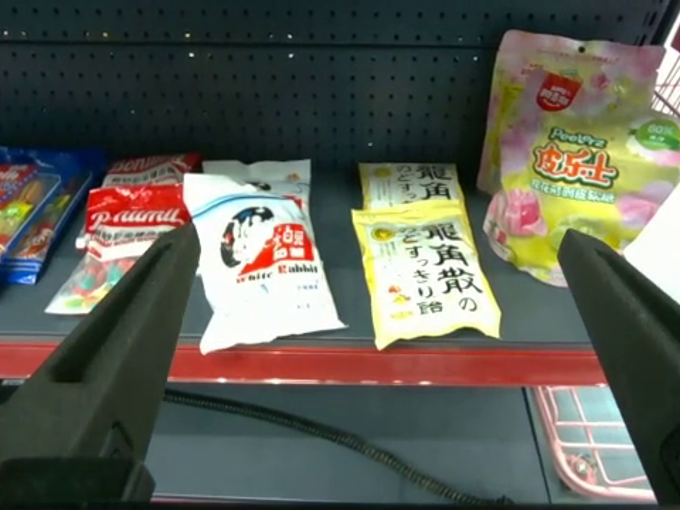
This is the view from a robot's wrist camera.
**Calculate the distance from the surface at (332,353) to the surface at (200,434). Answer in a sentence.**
The surface at (332,353) and the surface at (200,434) are 440mm apart.

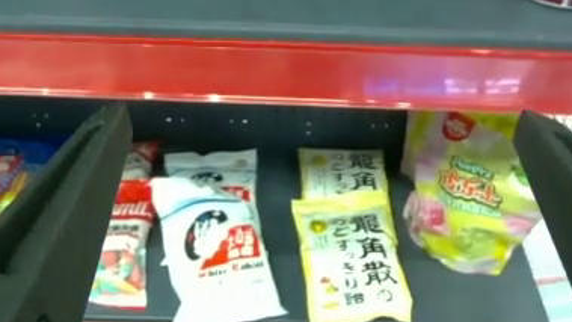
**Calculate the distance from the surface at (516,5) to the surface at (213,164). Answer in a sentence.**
The surface at (516,5) and the surface at (213,164) are 504mm apart.

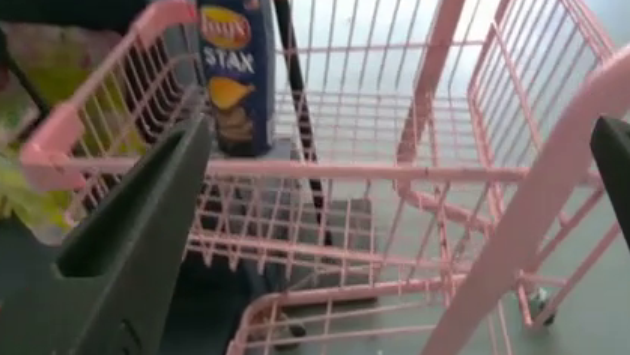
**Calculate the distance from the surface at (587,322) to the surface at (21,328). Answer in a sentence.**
The surface at (587,322) and the surface at (21,328) are 1131mm apart.

